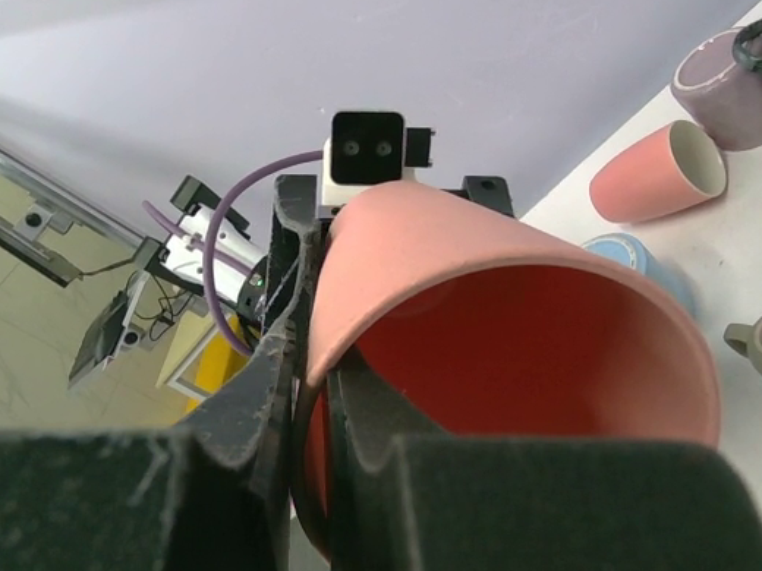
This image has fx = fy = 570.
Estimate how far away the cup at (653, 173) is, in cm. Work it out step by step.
Physical span: about 7.6 cm
Opposite edges: (638, 142), (673, 212)
Span in the image = sqrt((673 - 638)^2 + (212 - 142)^2) = 78 px
Depth = focal length * physical span / span in the image = 570 * 7.6 / 78 = 55.5 cm
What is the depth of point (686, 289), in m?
0.52
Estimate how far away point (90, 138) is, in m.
0.87
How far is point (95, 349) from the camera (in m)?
0.95
